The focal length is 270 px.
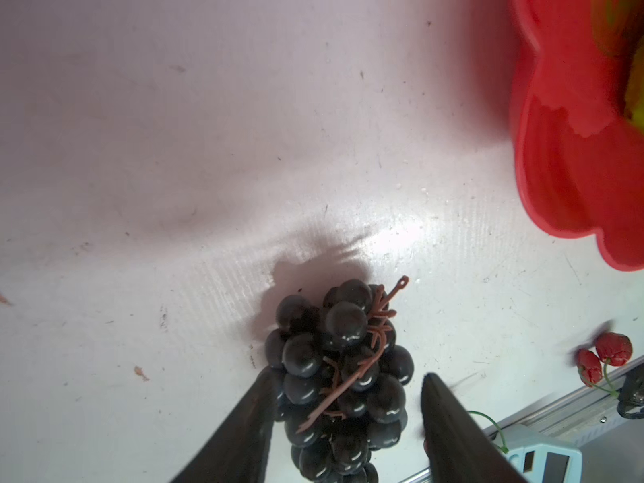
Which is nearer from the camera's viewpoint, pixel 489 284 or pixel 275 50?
pixel 275 50

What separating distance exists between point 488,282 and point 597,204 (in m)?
0.075

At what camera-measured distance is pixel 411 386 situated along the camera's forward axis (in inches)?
8.36

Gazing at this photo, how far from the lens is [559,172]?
129 millimetres

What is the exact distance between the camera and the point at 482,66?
4.80 inches

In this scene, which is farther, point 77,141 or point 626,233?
point 626,233

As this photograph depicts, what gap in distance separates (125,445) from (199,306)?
0.101m

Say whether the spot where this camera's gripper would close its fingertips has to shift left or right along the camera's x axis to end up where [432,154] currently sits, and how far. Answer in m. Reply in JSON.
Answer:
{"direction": "right", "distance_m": 0.049}

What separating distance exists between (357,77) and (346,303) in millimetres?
92

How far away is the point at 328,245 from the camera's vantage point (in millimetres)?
146

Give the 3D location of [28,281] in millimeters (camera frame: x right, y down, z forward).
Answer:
(-121, 16, 125)

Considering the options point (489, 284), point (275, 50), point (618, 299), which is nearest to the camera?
point (275, 50)

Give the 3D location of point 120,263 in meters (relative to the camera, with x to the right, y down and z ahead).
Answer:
(-0.088, 0.009, 0.129)

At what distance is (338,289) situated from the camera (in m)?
0.134

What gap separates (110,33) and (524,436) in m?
0.411

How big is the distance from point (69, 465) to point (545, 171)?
29.9cm

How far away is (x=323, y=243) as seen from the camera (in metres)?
0.145

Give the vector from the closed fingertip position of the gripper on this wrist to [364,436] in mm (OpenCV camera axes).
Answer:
(13, 40, 38)

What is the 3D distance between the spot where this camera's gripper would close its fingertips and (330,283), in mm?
68

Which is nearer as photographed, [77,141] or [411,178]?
[77,141]

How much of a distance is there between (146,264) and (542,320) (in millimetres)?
288

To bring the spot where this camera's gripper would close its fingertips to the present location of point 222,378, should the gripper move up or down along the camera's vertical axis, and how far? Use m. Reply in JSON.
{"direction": "down", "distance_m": 0.026}

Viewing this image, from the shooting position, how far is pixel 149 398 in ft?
0.534

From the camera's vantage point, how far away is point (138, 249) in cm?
12.8

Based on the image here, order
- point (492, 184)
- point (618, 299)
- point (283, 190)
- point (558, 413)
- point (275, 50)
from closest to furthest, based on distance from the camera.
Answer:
point (275, 50) → point (283, 190) → point (492, 184) → point (618, 299) → point (558, 413)

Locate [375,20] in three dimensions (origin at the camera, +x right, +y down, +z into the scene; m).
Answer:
(0.022, -0.085, 0.108)

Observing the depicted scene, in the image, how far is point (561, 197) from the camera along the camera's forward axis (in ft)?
0.391
